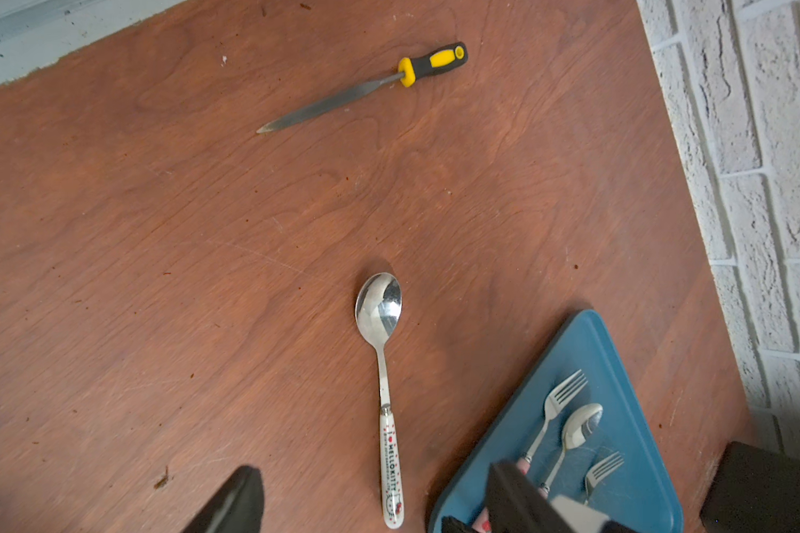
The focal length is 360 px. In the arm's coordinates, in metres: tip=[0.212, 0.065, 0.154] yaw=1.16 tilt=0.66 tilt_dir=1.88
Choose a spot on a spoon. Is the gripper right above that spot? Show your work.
Spoon: at (377, 309)
Spot straight below the gripper: (258, 343)
Error right in the picture ~ 0.076 m
Error up in the picture ~ 0.016 m
Picture right, in the arm's axes = (cos(yaw), sin(yaw)) = (cos(1.16), sin(1.16)) = (0.399, 0.917)
Picture up, in the arm's axes = (-sin(yaw), cos(yaw)) = (-0.917, 0.399)
Move = error right * picture right + error up * picture up = 0.076 * (0.399, 0.917) + 0.016 * (-0.917, 0.399) = (0.016, 0.076) m
New position = tip + move = (0.212, 0.065) + (0.016, 0.076) = (0.228, 0.141) m
Distance to move = sqrt(0.016**2 + 0.076**2) = 0.078 m
Lined up (within 0.02 m)? 0.078 >= 0.02, so no
